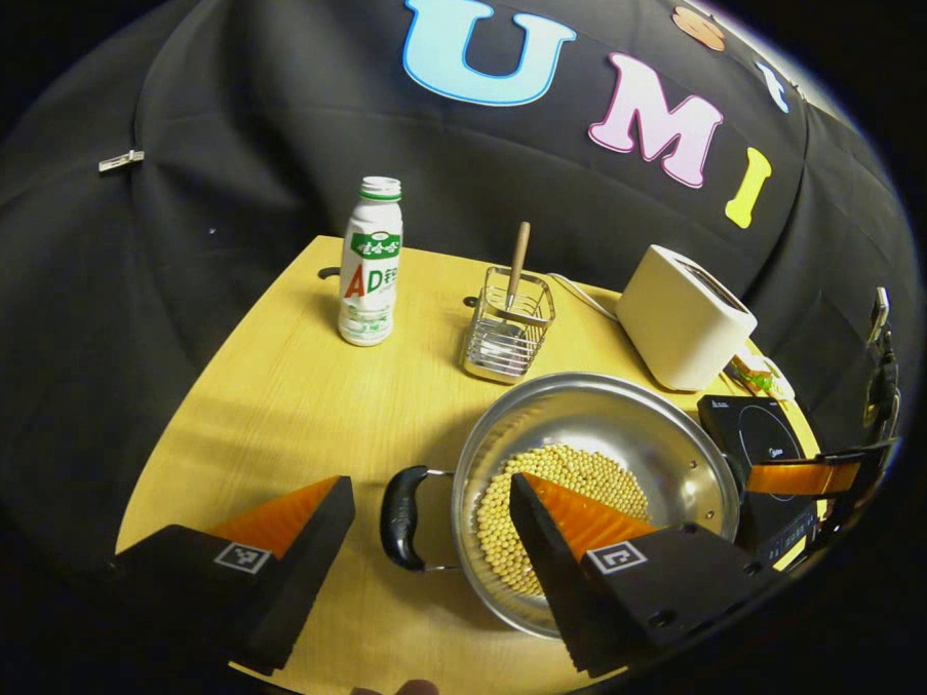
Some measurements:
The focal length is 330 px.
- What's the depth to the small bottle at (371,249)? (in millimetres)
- approx. 289 mm
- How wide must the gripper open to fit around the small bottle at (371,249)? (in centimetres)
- approx. 5.3 cm
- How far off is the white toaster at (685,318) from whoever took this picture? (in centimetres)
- approx. 37.3 cm
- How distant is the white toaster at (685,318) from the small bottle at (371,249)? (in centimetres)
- approx. 42.0 cm
